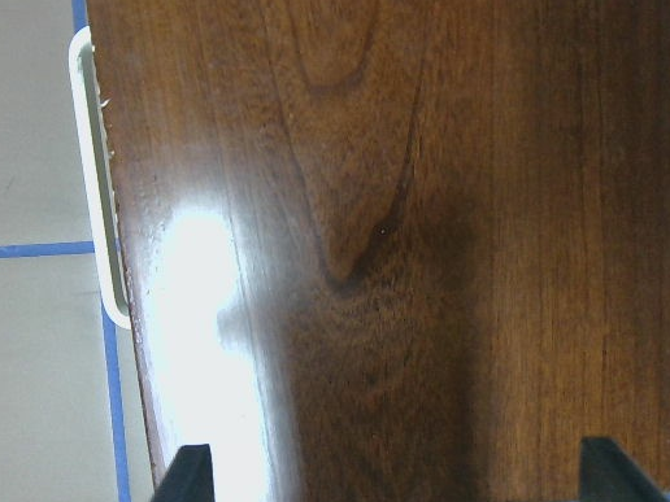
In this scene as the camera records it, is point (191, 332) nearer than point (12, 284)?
Yes

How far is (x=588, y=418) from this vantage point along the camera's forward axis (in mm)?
284

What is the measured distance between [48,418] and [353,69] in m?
0.425

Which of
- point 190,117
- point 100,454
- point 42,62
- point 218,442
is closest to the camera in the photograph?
point 190,117

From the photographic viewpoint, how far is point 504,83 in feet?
0.858

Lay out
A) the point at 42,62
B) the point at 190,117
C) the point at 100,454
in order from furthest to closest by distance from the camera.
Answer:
the point at 100,454 > the point at 42,62 > the point at 190,117

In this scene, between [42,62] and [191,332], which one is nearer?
[191,332]

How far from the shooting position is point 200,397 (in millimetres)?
288

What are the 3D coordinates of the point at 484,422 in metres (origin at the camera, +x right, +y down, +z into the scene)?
(0.071, 0.081, 0.285)

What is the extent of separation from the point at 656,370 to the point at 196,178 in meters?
0.230

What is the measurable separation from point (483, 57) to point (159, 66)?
0.468 feet

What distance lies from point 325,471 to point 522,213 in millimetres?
153

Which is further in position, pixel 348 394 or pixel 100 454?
pixel 100 454

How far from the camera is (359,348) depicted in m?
0.282

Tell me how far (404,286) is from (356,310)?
2.5 centimetres

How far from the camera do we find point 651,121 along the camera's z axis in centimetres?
26.2

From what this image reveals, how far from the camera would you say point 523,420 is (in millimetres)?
285

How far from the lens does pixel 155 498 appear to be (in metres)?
0.122

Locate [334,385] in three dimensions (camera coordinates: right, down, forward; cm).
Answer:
(0.0, 6.4, 28.5)

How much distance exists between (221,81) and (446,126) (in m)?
0.101

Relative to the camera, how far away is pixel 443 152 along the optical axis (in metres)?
0.267

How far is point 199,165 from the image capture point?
27.2 cm

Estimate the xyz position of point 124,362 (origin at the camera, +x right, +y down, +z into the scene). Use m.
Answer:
(-0.178, 0.094, 0.513)
